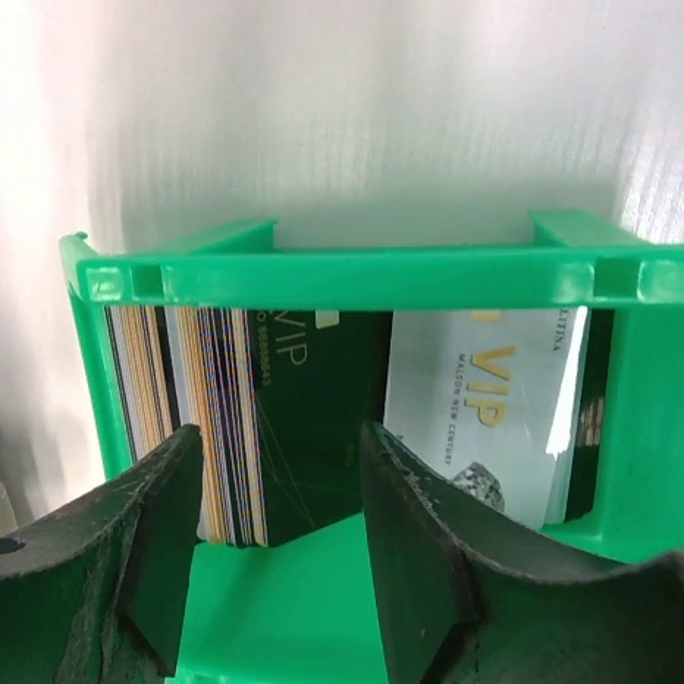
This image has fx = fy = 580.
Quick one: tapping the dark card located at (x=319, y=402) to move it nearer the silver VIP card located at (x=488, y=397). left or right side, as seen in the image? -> Left.
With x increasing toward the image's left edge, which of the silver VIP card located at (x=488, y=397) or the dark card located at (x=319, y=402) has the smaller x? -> The silver VIP card.
